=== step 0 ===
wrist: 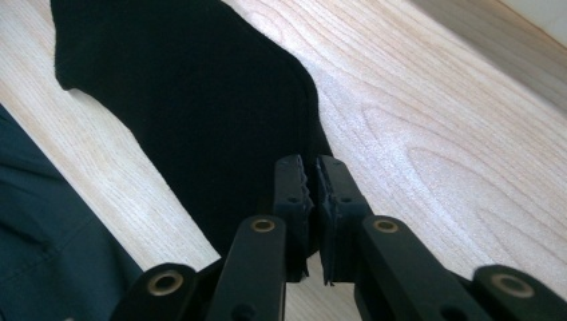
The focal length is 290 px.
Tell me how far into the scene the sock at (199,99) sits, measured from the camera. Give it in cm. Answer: about 14.6 centimetres
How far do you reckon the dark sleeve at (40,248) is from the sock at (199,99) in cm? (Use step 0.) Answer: about 16.1 centimetres
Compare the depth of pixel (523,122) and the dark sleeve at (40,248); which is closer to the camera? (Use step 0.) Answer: pixel (523,122)
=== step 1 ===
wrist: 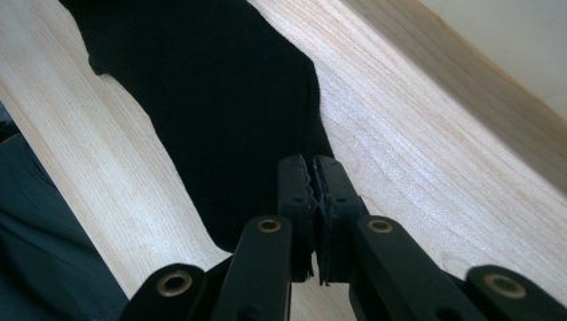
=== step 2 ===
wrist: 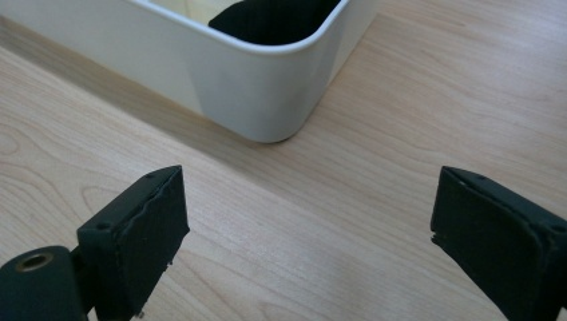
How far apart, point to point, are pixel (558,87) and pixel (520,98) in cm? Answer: about 3.7 centimetres
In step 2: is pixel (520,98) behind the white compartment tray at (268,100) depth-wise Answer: yes
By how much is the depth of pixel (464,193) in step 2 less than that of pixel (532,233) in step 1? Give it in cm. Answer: 4.5 centimetres
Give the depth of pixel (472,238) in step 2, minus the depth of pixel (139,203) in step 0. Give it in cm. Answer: -7.5 centimetres
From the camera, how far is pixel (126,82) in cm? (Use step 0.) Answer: about 15.8 centimetres
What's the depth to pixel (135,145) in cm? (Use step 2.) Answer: about 17.8 centimetres
